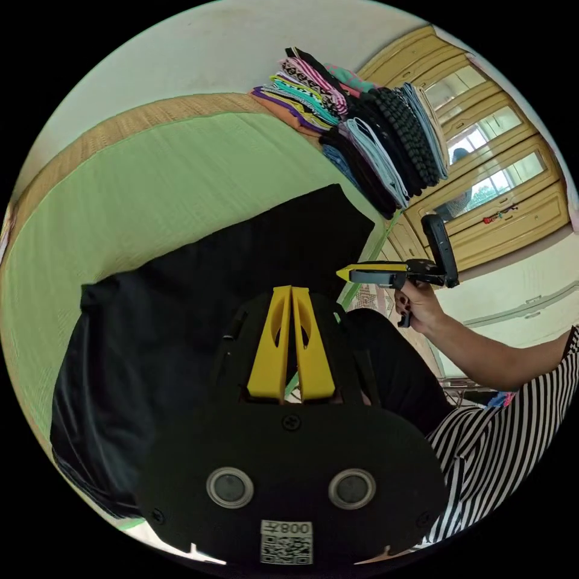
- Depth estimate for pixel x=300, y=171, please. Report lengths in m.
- around 0.403 metres
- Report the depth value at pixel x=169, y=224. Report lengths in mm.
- around 223 millimetres
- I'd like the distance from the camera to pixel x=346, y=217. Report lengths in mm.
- around 427 millimetres
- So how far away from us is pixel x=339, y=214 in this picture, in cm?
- around 41.6 centimetres
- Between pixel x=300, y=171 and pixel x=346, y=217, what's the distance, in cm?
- around 18.4 centimetres
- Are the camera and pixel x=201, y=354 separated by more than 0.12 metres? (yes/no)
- yes
